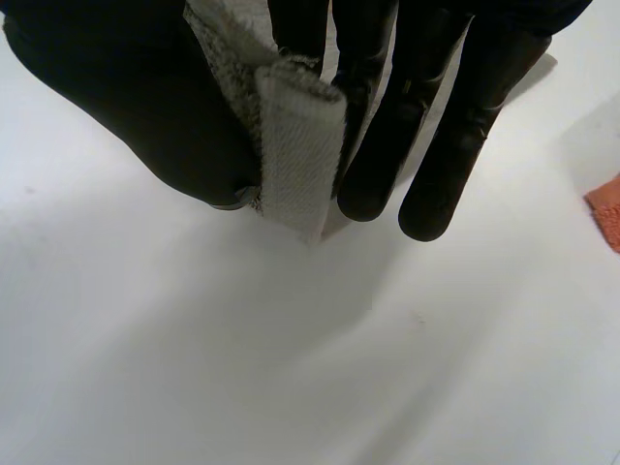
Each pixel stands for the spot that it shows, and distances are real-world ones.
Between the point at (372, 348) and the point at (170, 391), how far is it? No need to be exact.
96 mm

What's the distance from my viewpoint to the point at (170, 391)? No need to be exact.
164 mm

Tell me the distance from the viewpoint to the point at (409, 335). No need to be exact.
197 mm

